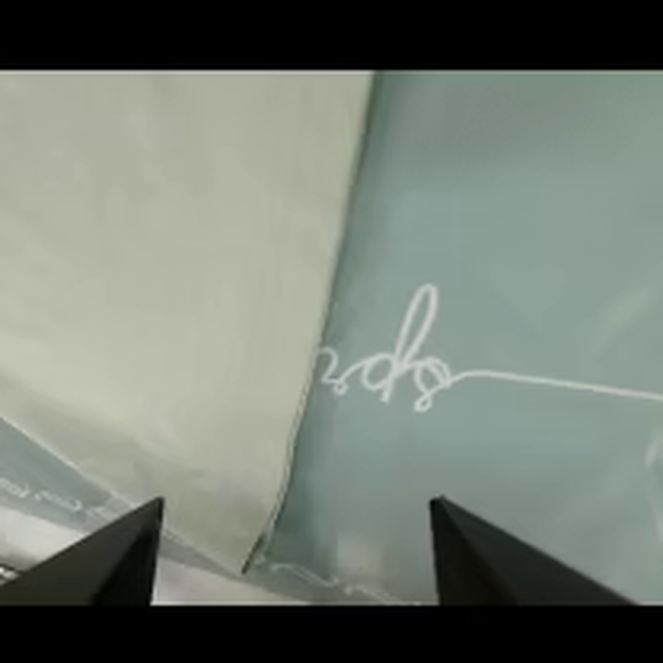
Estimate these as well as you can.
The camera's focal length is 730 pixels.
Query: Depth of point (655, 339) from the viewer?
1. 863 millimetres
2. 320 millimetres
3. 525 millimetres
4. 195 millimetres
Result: 4
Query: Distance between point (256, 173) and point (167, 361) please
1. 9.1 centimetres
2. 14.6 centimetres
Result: 1
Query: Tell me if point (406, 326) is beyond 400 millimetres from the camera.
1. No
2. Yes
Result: 1
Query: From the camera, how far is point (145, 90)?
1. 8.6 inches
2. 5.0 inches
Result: 1
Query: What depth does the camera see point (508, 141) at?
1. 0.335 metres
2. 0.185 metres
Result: 2
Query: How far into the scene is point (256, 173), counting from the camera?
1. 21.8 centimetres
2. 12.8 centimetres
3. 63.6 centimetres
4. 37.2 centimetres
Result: 1
